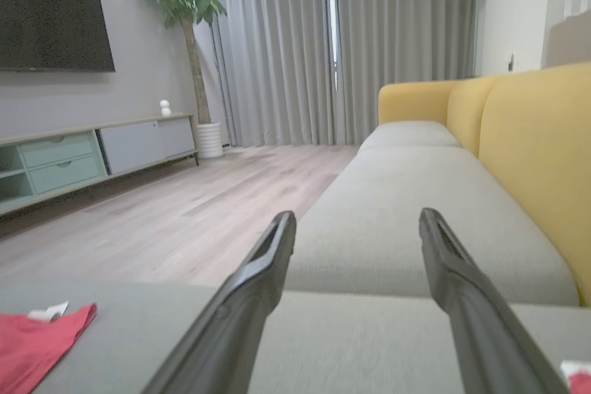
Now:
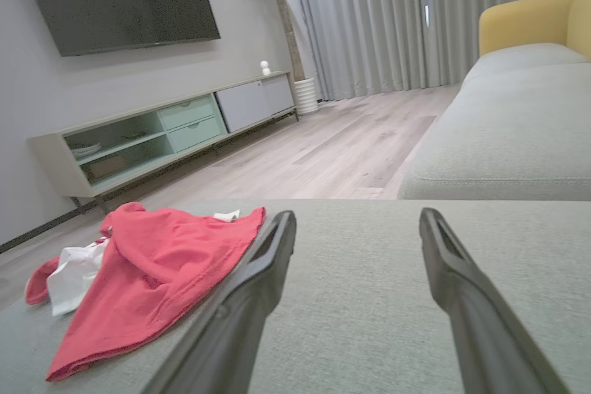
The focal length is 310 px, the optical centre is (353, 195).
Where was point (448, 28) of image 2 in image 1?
[354, 95]
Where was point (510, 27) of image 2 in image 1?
[404, 104]
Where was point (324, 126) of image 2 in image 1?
[226, 174]
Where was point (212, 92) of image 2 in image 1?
[95, 129]
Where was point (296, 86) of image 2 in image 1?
[200, 130]
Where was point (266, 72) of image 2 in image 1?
[166, 112]
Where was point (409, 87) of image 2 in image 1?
[318, 142]
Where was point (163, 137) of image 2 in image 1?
[22, 175]
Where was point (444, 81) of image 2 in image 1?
[349, 141]
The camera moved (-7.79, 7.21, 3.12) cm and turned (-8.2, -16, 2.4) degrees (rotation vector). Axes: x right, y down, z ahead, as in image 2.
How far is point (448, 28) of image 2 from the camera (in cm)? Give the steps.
In image 1: (354, 95)
Lens distortion: small
Without the rotation = (354, 95) rotated by (8.2, 16, -2.4) degrees = (440, 36)
Parallax in x = 440 - 448 = -8 px, too small to triangulate
Depth ≈ 315.3 cm
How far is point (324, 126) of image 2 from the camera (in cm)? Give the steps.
In image 1: (226, 174)
Lens distortion: small
Without the rotation = (226, 174) rotated by (8.2, 16, -2.4) degrees = (316, 135)
Parallax in y = 135 - 126 = 9 px, too small to triangulate
Depth ≈ 268.7 cm
